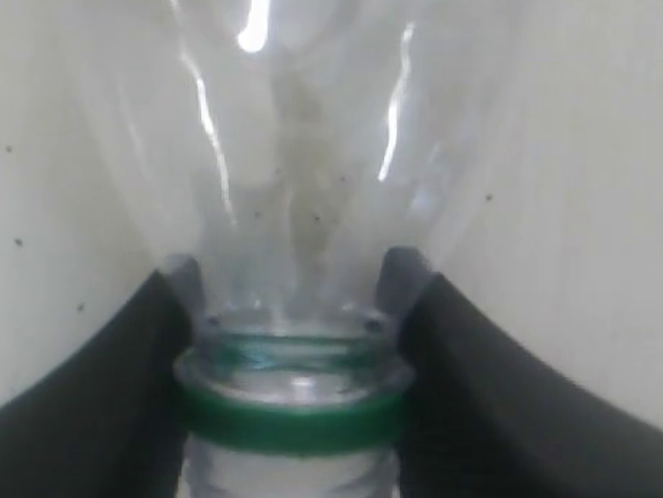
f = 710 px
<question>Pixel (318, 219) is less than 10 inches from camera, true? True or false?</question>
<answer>true</answer>
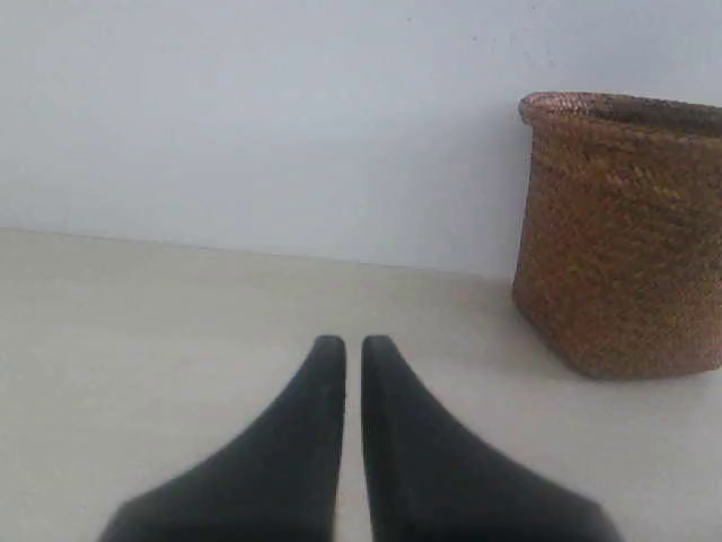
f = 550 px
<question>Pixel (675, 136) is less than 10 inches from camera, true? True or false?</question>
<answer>false</answer>
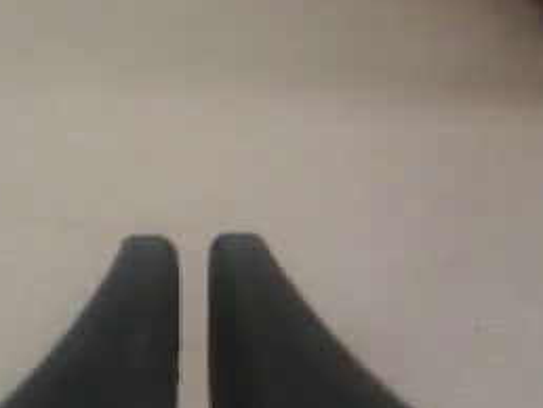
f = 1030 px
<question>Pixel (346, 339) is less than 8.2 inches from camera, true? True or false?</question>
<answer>false</answer>
